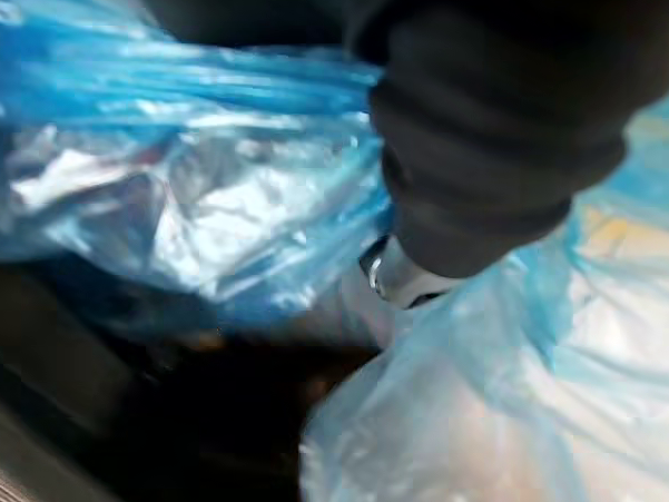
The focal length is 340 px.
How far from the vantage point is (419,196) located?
7.2 cm

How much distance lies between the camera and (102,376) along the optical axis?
14.0cm

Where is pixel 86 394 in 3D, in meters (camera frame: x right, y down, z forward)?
(-0.093, 0.054, 0.129)

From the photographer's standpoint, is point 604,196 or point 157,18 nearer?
point 157,18

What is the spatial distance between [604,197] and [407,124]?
0.130 metres

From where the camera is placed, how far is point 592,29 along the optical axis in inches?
1.72

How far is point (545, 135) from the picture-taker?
53 mm

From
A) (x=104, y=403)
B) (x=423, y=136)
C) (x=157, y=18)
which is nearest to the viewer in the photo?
(x=423, y=136)

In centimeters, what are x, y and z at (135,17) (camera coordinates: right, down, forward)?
(-4.7, -5.5, 8.4)

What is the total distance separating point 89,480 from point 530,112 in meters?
0.149

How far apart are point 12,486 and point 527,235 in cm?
14.2

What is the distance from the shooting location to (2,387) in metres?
0.108

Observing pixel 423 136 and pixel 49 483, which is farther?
pixel 49 483

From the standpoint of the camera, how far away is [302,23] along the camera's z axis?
2.86 inches

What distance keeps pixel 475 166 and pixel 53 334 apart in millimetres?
158

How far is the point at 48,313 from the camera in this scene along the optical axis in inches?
5.28

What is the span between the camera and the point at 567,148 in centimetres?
5.4

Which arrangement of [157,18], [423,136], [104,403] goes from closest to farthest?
[423,136] → [157,18] → [104,403]

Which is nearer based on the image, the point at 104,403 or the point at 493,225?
the point at 493,225

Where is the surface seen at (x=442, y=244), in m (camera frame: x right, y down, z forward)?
(0.027, -0.002, 0.082)

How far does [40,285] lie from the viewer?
5.34 inches

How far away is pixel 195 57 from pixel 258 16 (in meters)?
0.022
